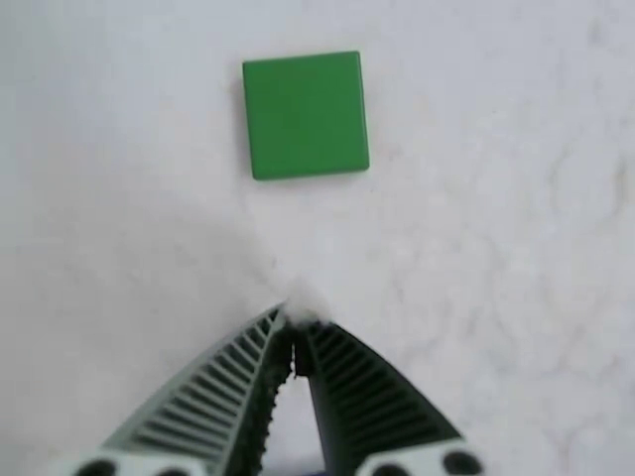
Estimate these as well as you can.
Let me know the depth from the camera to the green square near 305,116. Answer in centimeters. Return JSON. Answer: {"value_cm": 13.2}
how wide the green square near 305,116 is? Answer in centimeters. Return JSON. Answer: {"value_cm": 3.5}
